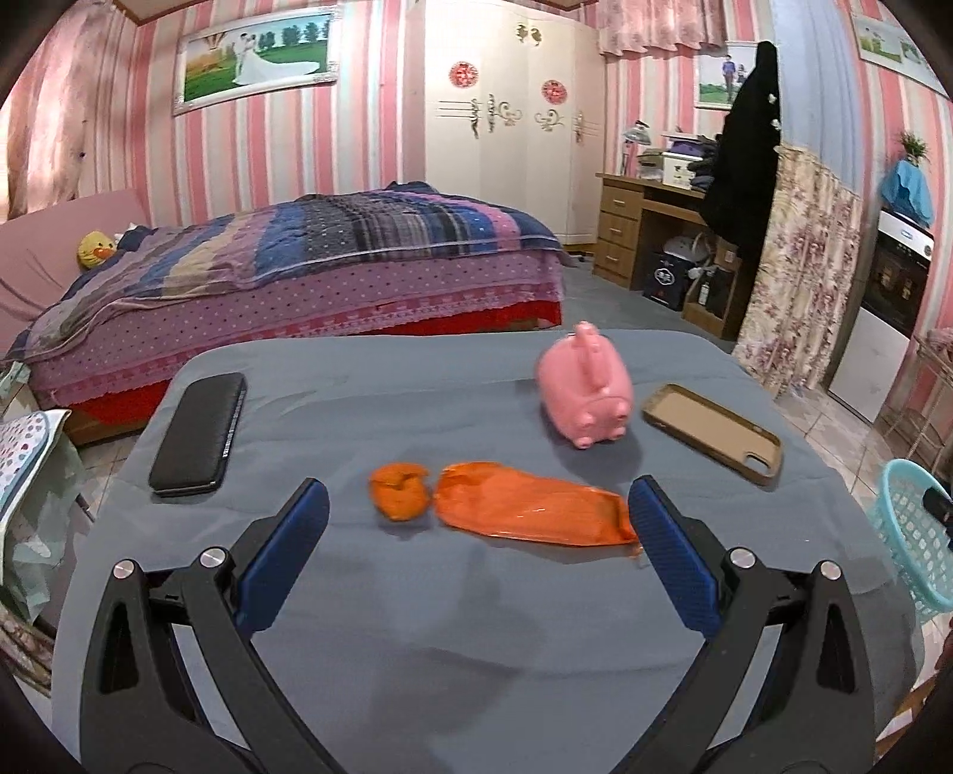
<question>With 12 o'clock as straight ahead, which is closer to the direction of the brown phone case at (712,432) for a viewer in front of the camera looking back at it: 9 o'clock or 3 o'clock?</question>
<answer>9 o'clock</answer>
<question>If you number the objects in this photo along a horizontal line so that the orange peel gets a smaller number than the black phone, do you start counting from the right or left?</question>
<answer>right</answer>
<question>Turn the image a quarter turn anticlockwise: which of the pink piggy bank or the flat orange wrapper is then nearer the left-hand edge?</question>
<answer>the pink piggy bank</answer>
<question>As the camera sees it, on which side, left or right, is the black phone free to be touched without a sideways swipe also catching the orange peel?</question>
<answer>left</answer>
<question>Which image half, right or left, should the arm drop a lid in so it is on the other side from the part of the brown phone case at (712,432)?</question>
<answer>left</answer>
